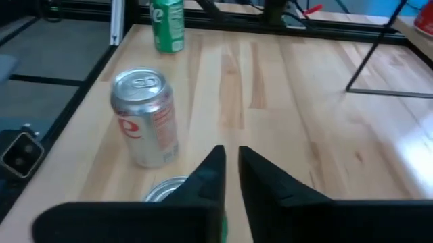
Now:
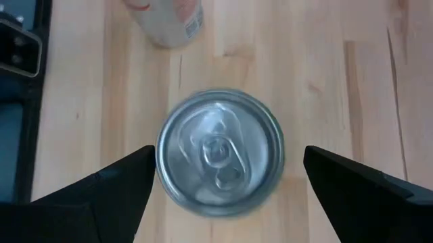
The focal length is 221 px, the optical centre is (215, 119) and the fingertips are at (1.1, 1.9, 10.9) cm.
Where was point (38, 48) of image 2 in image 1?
[39, 155]
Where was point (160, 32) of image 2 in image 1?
[143, 155]
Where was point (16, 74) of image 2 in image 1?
[11, 173]
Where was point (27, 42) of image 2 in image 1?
[34, 149]
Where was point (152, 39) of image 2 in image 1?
[135, 160]
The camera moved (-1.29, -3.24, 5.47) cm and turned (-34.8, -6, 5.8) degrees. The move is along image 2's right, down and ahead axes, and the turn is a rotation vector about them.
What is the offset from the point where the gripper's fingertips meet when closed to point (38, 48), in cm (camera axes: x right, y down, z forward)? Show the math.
Match in image 1: (39, 155)
Lens distortion: small
Without the rotation = (39, 155) rotated by (34.8, 6, -5.8) degrees = (62, 34)
Shift in x = 62 - 38 = 24 px
Pixels from centre = 62 - 215 = -153 px
Depth = (focal length * move right - pixels from centre * move ahead) / shift = (221 * (-1.29) - (-153) * 5.47) / 24 = (-285.09 - (-836.91)) / 24 = 551.82 / 24 = 23.0 cm
Right of the camera: about -18.7 cm
Down from the camera: about -7.6 cm
From the fingertips = (right, down, depth) - fingertips = (-18.7, -7.6, 23.0) - (1.1, 1.9, 10.9) = (-19.8, -9.5, 12.1) cm
Between the fingers? no
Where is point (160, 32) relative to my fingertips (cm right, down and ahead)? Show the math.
Match in image 1: (143, 155)
Lens distortion: small, but the point shifts too little to triangulate reliably
Estimated depth: about 19.8 cm
Right of the camera = (x - centre x) * depth / focal length = (160 - 215) * 19.8 / 221 = -4.9 cm
Down from the camera = (y - centre y) * depth / focal length = (32 - 119) * 19.8 / 221 = -7.8 cm
From the fingertips = (right, down, depth) - fingertips = (-4.9, -7.8, 19.8) - (1.1, 1.9, 10.9) = (-6.0, -9.7, 8.9) cm
Between the fingers? no
